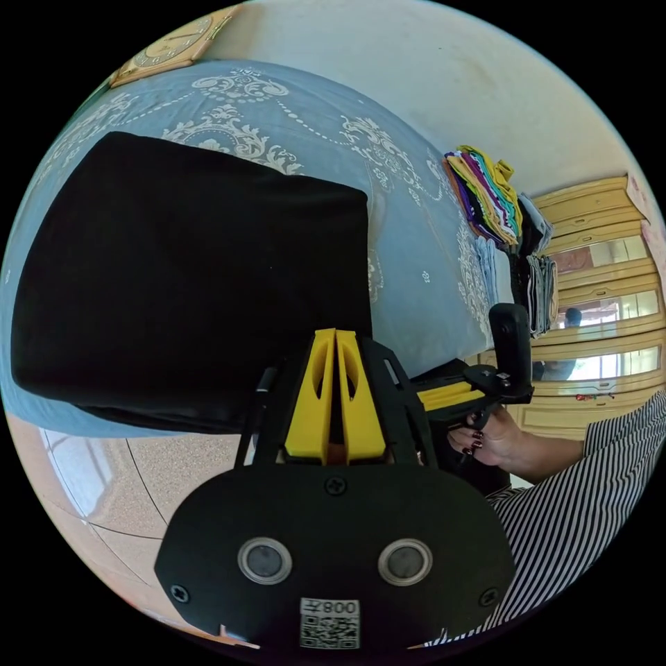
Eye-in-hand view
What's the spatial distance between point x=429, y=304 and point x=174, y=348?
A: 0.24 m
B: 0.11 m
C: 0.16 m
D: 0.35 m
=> D
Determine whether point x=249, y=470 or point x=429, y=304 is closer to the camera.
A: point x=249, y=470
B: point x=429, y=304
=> A
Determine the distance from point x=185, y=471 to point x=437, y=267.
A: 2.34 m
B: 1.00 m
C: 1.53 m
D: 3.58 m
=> B
